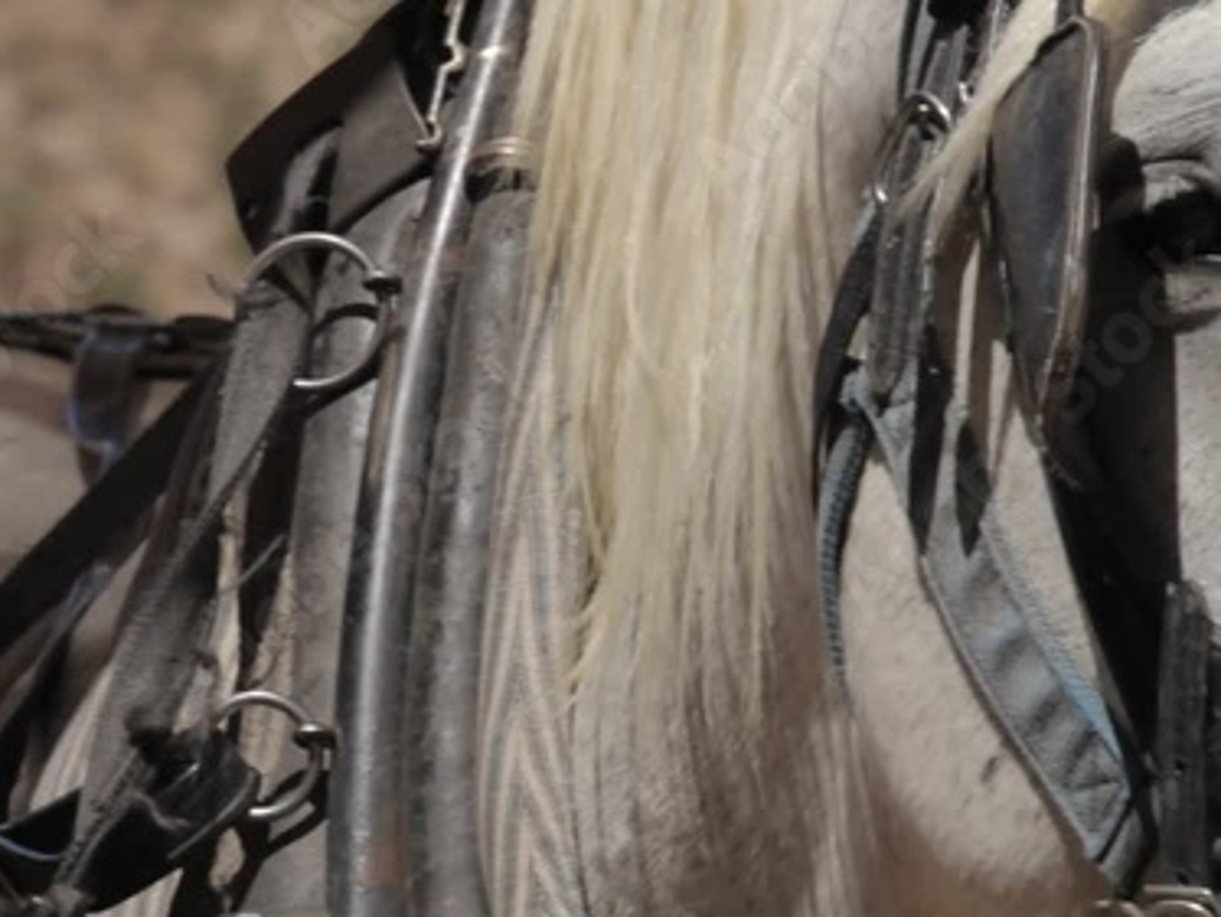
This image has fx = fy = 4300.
Operator: Give me the width of the metal ring located at (367, 282), please. Use feet.
Robot: The metal ring located at (367, 282): about 0.2ft.
Operator: Please report the distance between the lens and the metal ring located at (367, 282). Use feet.
Robot: Maybe 6.3ft.
